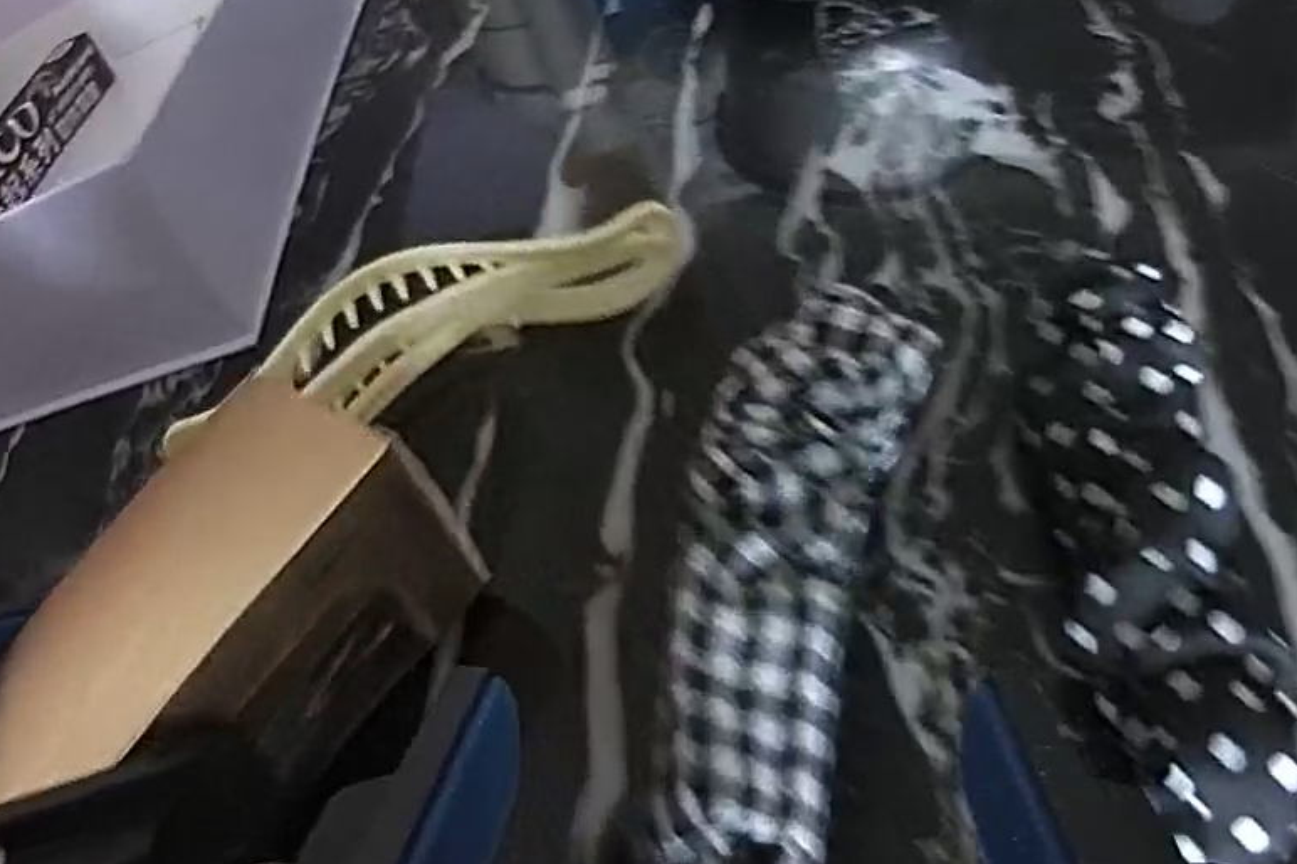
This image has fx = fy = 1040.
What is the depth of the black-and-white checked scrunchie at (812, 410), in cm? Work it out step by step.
Physical span ≈ 2.2 cm
Opposite edges: (674, 594), (846, 631)
Span in pixels = √((846 − 674)² + (631 − 594)²) = 176 px
Distance from the camera = focal length × physical span / span in pixels = 1040 × 2.2 / 176 = 13.0 cm
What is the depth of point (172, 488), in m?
0.154
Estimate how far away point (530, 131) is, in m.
0.257
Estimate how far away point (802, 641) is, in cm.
12.3
